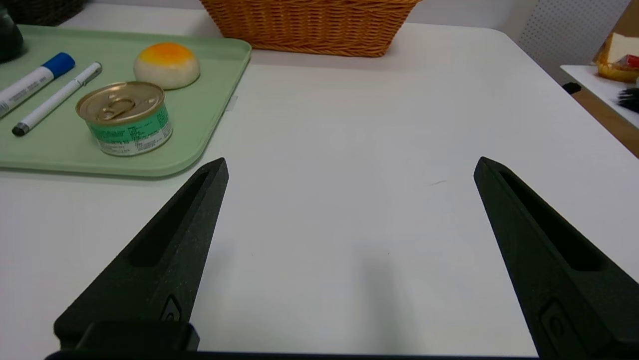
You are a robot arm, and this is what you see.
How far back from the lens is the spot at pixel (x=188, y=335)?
6.3 cm

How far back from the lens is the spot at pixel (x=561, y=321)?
7.7 cm

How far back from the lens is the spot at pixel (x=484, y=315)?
18.0 cm

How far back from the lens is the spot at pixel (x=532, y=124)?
34.1 cm

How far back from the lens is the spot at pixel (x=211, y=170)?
11.6 cm

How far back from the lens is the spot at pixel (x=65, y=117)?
30.0 cm

